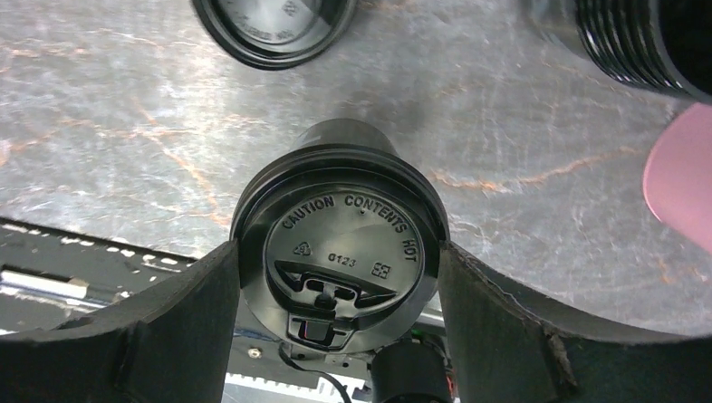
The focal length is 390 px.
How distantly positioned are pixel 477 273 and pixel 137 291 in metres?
0.313

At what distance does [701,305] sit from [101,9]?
493 mm

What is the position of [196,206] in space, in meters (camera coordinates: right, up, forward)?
(-0.121, -0.003, 0.292)

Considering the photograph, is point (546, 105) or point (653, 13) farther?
point (546, 105)

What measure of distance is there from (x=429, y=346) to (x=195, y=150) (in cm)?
23.9

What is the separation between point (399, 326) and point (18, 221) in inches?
12.60

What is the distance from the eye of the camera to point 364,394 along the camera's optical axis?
36.5 cm

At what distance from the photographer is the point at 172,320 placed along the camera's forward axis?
8.5 centimetres

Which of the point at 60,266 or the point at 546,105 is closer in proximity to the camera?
the point at 546,105

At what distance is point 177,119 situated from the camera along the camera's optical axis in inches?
10.40

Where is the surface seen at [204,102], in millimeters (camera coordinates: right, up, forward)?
(-102, 66, 259)

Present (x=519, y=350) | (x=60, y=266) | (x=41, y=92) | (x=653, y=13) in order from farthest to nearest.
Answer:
(x=60, y=266) > (x=41, y=92) > (x=653, y=13) > (x=519, y=350)

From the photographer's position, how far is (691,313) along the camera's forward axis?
0.330 meters

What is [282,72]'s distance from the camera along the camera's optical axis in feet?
0.823

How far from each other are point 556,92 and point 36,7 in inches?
13.02

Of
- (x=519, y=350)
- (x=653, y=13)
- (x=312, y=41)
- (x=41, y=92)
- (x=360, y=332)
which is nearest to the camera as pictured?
(x=519, y=350)

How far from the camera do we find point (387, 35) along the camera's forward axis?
0.792 ft

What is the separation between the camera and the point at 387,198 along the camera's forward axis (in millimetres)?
136

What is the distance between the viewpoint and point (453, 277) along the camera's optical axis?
0.128 metres

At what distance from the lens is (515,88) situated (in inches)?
10.02

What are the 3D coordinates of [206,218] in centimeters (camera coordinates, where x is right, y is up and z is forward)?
(-11.5, -1.3, 29.6)

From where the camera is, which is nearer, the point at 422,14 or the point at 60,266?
the point at 422,14

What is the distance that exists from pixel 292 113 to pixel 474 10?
129 millimetres
